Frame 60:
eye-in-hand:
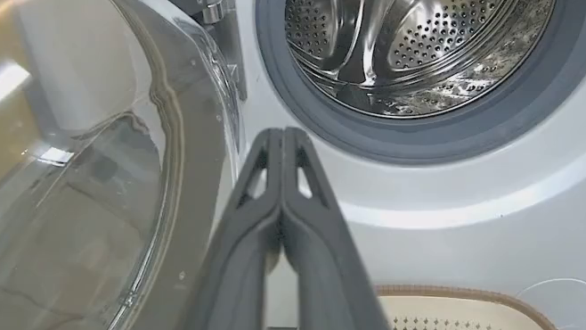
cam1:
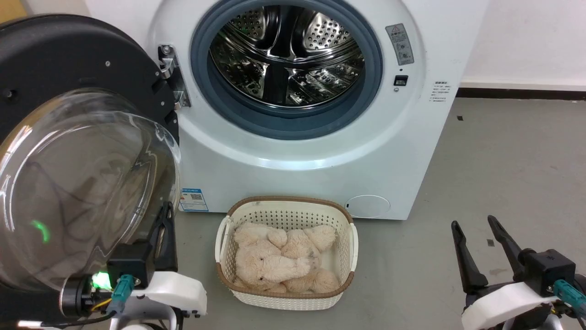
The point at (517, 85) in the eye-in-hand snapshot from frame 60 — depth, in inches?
Close to 18.3 in.

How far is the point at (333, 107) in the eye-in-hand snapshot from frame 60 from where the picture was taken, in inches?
The depth is 19.2 in.

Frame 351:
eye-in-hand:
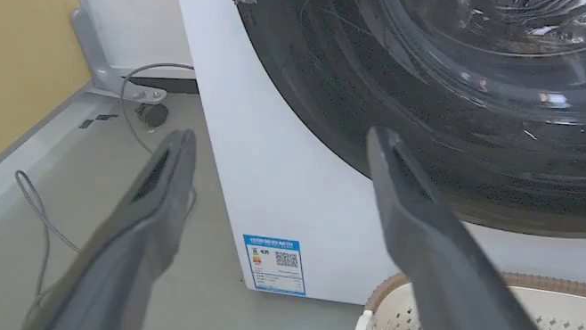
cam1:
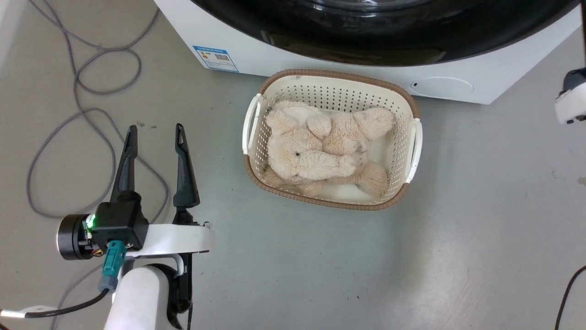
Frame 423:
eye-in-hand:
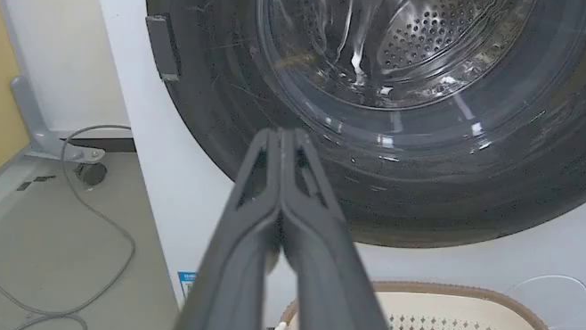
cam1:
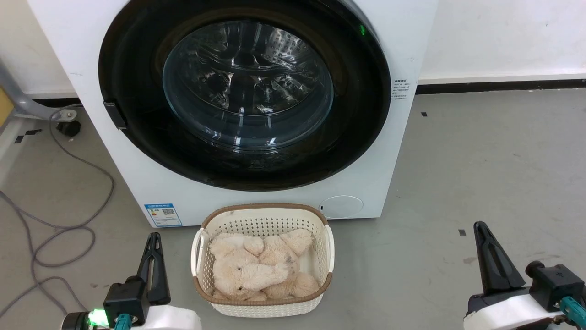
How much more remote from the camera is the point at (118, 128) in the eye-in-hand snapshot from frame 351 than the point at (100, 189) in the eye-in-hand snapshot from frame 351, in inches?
The gap is 6.3 in.

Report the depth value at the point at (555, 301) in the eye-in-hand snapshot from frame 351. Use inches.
Somewhere near 17.3 in.

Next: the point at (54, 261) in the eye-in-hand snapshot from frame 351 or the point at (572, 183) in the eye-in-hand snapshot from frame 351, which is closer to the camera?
The point at (572, 183) in the eye-in-hand snapshot from frame 351 is nearer.

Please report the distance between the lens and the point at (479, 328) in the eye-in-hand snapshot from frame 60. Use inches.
Approximately 22.5 in.

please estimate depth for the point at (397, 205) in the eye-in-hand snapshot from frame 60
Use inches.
Its depth is about 21.1 in.

